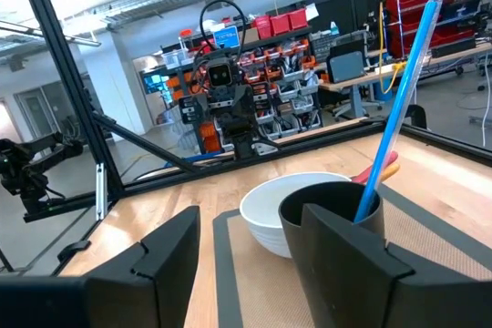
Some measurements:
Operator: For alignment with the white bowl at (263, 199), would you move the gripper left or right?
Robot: Going by the photo, right.
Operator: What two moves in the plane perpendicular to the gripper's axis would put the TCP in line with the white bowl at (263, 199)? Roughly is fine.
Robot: Shift 5 cm right and 14 cm down.
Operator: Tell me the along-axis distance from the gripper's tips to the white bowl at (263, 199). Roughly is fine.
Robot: 29 cm along the approach axis.
